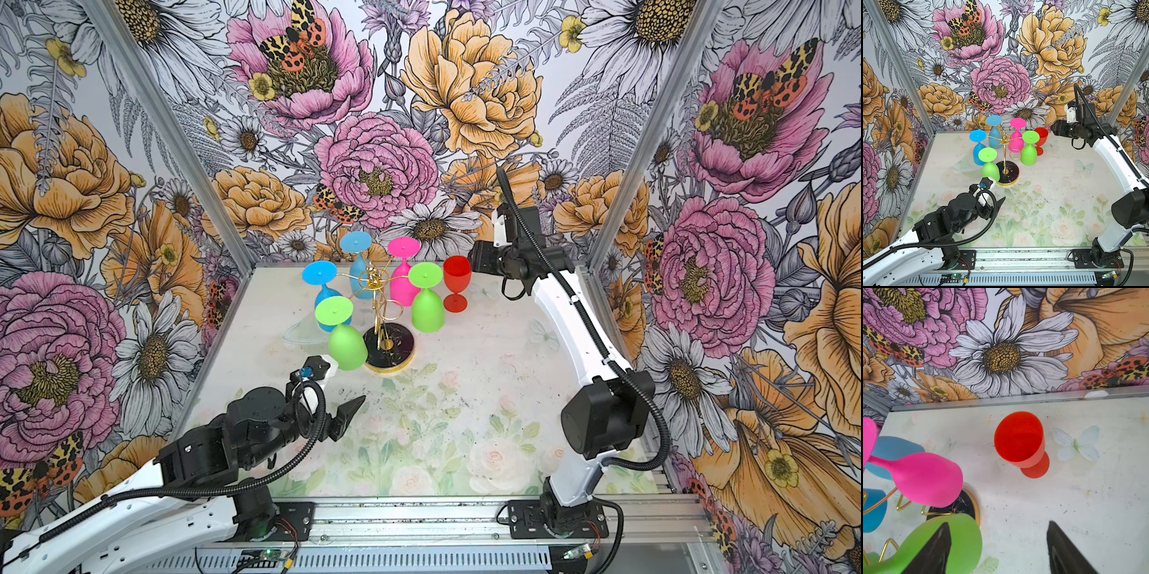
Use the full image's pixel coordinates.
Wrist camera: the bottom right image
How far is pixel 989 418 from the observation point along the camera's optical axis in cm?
50.6

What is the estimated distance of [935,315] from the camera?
33.5 cm

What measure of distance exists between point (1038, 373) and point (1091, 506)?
1.037 feet

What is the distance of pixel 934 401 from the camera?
65.4 centimetres

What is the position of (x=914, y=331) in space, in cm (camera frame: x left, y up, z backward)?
(21.4, 21.6, -37.3)

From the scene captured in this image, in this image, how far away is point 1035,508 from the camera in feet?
1.183

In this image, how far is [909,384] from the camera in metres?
0.571

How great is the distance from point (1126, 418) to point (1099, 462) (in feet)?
0.379

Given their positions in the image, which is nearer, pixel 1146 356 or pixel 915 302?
pixel 915 302

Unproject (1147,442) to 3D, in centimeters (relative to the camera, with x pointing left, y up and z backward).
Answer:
(-29.2, -2.4, -34.6)

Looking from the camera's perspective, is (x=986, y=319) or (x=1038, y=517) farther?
(x=1038, y=517)

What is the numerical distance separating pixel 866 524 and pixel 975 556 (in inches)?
9.49

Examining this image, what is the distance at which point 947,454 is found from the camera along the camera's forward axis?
502 millimetres

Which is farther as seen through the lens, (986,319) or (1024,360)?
(1024,360)

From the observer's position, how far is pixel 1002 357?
404mm

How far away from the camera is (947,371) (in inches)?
18.90

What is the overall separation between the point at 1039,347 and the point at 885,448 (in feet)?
1.185
